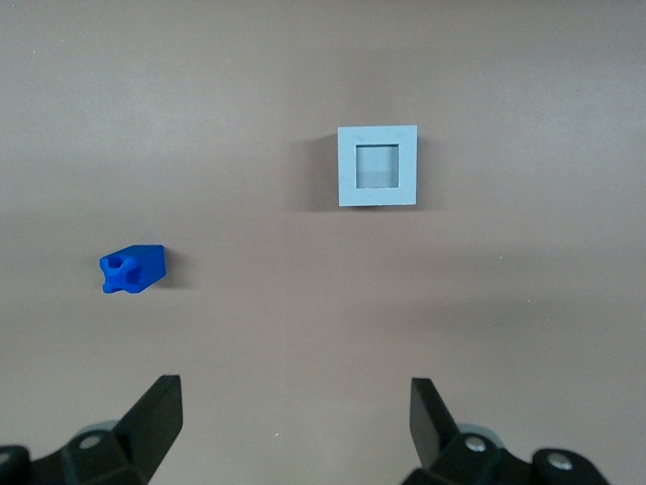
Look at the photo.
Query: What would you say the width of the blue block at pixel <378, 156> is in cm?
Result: About 9.0 centimetres
